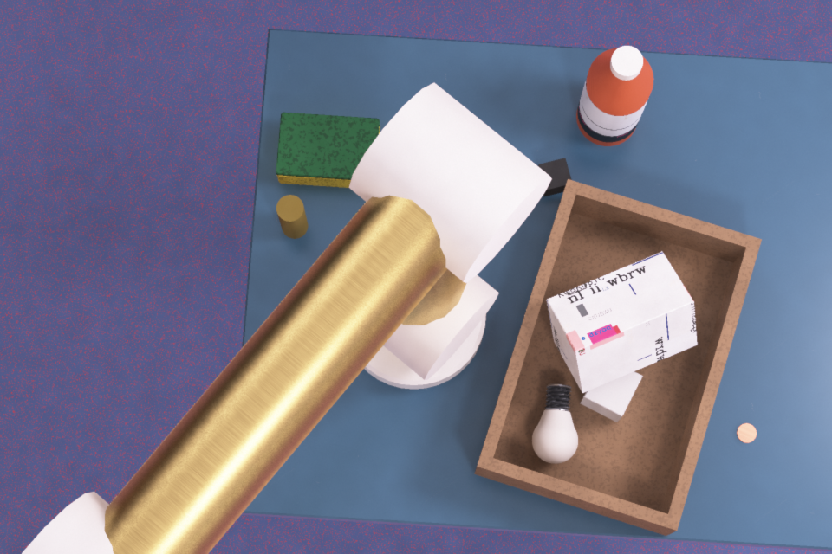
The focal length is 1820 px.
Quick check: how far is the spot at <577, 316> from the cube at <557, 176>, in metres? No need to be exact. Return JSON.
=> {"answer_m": 0.2}
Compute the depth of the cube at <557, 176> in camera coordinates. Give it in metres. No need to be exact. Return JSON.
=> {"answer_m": 1.9}
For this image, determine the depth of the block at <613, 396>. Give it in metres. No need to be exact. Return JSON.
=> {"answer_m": 1.8}
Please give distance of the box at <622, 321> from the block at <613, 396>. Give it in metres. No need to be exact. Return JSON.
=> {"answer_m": 0.1}
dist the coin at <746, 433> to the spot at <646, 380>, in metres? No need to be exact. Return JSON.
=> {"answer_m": 0.1}
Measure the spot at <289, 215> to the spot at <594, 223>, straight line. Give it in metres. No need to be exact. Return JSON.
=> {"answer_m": 0.3}
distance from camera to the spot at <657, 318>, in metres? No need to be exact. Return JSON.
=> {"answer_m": 1.7}
